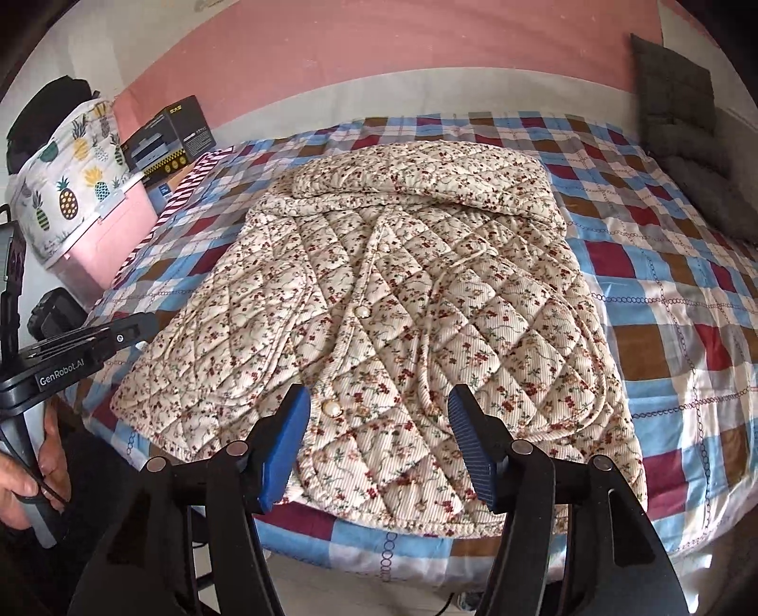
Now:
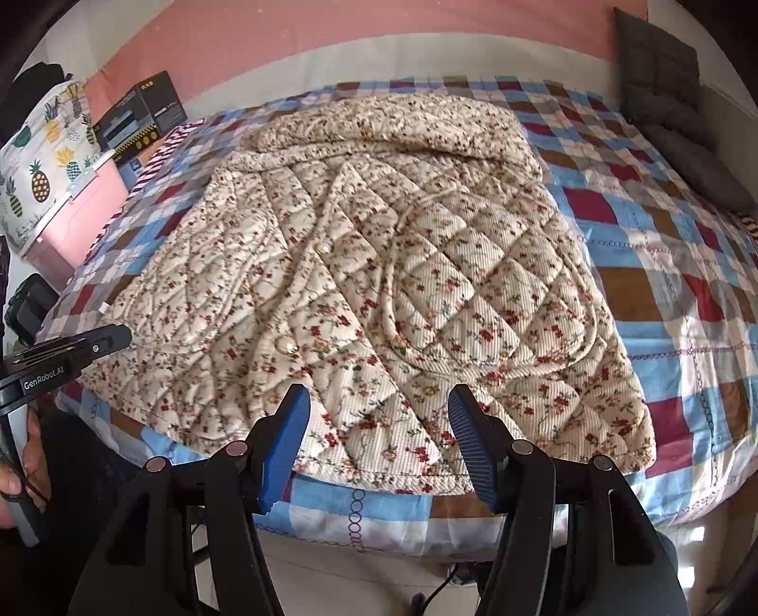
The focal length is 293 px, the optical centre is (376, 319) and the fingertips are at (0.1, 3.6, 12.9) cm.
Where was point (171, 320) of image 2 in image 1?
[216, 372]
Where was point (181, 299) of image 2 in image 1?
[225, 352]
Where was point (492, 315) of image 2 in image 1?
[514, 387]
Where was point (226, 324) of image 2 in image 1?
[272, 382]
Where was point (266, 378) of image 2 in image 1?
[315, 440]
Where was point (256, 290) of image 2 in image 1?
[300, 351]
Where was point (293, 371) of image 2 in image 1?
[339, 434]
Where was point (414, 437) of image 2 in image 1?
[442, 493]
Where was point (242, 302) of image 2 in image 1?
[287, 362]
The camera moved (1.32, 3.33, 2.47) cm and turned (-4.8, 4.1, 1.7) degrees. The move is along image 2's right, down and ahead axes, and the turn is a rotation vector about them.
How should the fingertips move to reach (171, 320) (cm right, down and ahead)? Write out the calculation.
Same point in image 1: (216, 372)
Lens distortion: too large to triangulate
Estimated depth ≈ 21.0 cm
Right of the camera ≈ -17.9 cm
Down from the camera ≈ 0.1 cm
Offset = (right, down, depth) - fingertips = (-17.9, 0.1, 21.0) - (0.1, 3.6, 12.9) = (-18.0, -3.5, 8.1) cm
Between the fingers? no
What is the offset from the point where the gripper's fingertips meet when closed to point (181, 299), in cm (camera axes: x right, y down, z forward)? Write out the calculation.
Same point in image 1: (225, 352)
Lens distortion: too large to triangulate
Estimated depth ≈ 22.1 cm
Right of the camera ≈ -17.6 cm
Down from the camera ≈ -1.7 cm
Offset = (right, down, depth) - fingertips = (-17.6, -1.7, 22.1) - (0.1, 3.6, 12.9) = (-17.7, -5.3, 9.2) cm
Between the fingers? no
